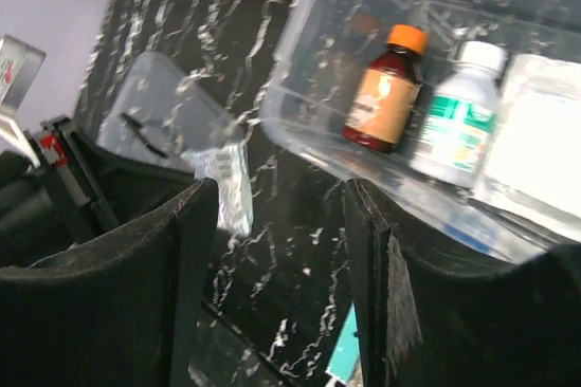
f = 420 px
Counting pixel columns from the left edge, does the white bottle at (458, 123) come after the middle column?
yes
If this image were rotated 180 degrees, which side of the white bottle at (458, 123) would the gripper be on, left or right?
right
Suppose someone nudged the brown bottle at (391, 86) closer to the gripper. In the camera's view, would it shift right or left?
left
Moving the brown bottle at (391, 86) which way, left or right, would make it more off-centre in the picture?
right
